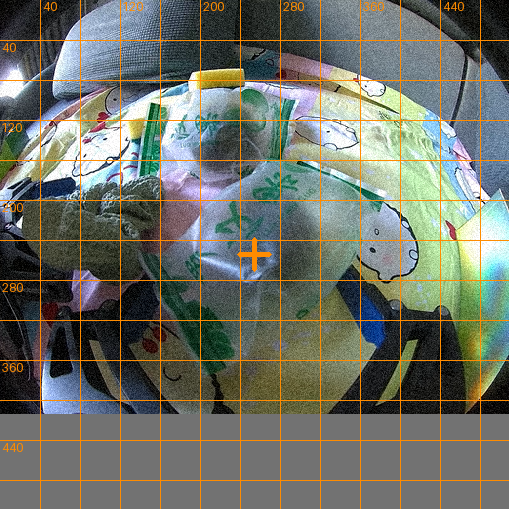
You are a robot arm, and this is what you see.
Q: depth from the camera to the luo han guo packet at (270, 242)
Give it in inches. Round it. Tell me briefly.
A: Around 3 inches.
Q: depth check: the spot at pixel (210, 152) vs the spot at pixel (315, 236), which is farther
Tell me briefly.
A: It's the spot at pixel (210, 152).
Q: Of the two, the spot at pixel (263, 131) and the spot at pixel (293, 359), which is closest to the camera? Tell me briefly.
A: The spot at pixel (293, 359) is closest.
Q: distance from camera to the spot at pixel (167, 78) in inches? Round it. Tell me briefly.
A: 11 inches.
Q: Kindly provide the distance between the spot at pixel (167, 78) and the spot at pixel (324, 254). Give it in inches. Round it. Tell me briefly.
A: approx 15 inches
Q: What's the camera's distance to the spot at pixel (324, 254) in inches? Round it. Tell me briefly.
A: The depth is 3 inches.
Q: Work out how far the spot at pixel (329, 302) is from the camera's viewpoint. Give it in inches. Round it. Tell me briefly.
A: I'd estimate 4 inches.
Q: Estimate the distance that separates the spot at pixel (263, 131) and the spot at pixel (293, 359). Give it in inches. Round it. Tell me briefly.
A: Straight line: 5 inches.
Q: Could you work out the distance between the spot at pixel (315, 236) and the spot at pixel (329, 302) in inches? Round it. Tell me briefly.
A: Close to 2 inches.
